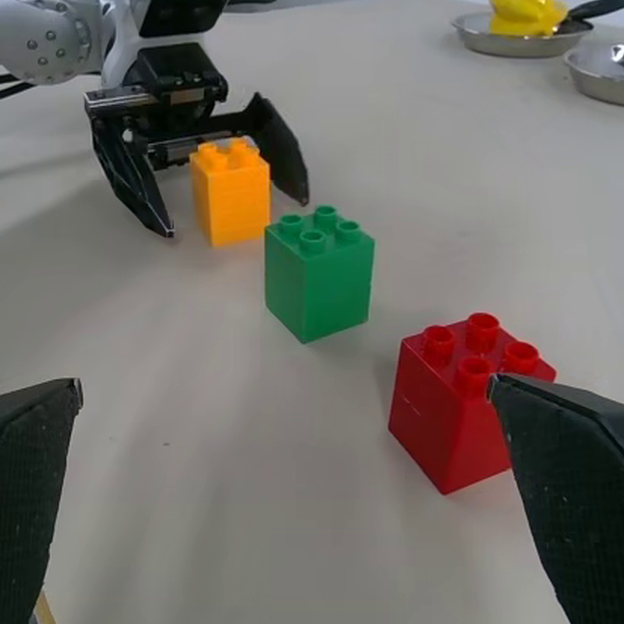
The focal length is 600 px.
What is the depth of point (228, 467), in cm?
19.2
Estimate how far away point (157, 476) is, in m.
0.19
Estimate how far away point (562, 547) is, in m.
0.08
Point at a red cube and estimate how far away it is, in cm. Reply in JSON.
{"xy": [444, 423], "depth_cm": 17.0}
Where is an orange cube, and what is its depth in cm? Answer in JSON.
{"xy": [230, 179], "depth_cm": 28.7}
